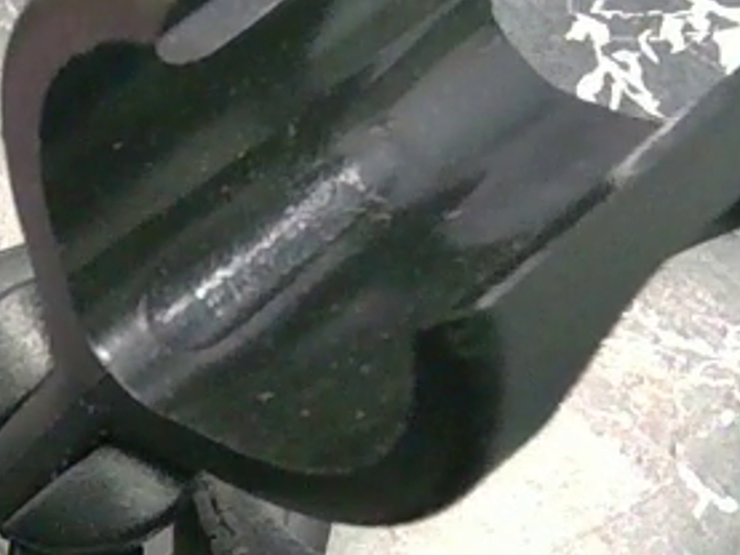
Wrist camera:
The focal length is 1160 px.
**how far away is the point at x=415, y=62 from the camera in this shot
No need to be exact.**
Around 4 in.

**Out of the point at x=388, y=542 and the point at x=423, y=28, which is closer in?**
It looks like the point at x=423, y=28 is nearer.

**Along the viewing direction, how far away is the point at x=353, y=60? No need to be exact.**
I'd say 4 in.

**What's the straight distance from the point at x=353, y=60 over to the point at x=116, y=260? No need to be exact.**
About 1 in, straight-line.

**What is the distance between the camera and the point at x=116, y=260? No need to be exact.**
Its depth is about 3 in.

**What's the depth of the point at x=319, y=164 in this frame? No need to be exact.**
Somewhere near 4 in.

